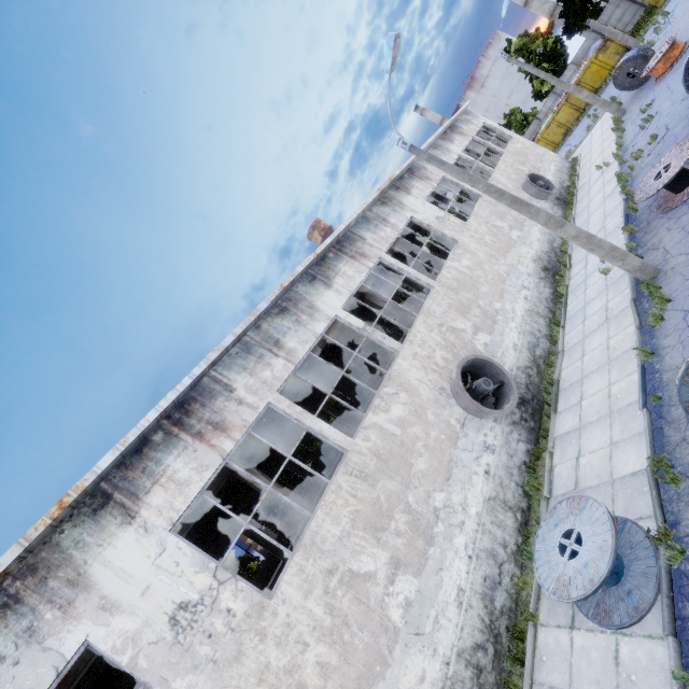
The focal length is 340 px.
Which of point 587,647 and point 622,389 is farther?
point 622,389

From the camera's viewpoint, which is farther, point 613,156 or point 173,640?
point 613,156

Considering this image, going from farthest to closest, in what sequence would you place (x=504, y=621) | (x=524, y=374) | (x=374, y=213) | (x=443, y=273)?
(x=374, y=213), (x=443, y=273), (x=524, y=374), (x=504, y=621)

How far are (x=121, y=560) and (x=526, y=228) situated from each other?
22358mm

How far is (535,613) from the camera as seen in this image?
25.4 feet

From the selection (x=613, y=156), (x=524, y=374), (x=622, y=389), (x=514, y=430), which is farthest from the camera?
(x=613, y=156)

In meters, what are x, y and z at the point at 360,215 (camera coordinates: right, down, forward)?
(0.72, -5.90, 15.81)

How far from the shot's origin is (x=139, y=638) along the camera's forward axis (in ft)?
21.1

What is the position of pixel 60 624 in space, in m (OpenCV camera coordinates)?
(-5.17, 5.11, 6.27)

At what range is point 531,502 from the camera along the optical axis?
31.6 feet

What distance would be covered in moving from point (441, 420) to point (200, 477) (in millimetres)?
7054

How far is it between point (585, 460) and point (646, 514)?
7.65 feet

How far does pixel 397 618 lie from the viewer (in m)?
7.63

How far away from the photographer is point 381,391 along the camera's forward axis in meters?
10.9

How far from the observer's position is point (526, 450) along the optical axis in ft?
36.2

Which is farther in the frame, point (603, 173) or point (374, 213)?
point (603, 173)

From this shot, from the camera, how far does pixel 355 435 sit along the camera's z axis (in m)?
9.99

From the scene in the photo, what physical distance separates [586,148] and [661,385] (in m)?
27.8

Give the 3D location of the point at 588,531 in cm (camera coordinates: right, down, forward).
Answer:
(471, 360, 665)

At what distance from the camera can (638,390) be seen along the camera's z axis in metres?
8.43

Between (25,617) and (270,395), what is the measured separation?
620 centimetres

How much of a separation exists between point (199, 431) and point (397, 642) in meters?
6.55

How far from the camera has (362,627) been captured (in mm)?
7383
